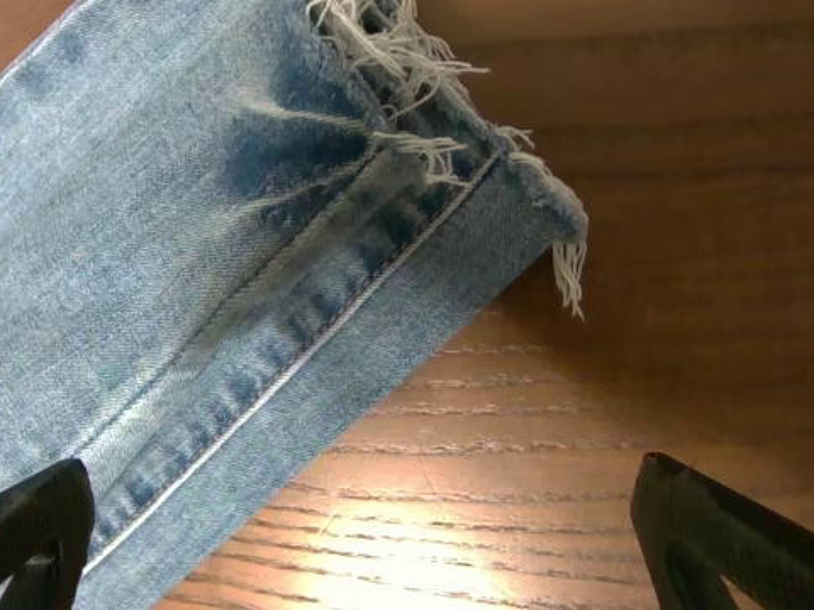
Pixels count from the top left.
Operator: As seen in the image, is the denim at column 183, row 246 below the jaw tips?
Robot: No.
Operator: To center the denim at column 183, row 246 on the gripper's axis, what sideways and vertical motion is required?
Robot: 4.8 cm left / 2.3 cm up.
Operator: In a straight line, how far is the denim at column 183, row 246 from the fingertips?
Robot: 8.8 cm.
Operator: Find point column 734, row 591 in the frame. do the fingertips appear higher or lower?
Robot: Higher.
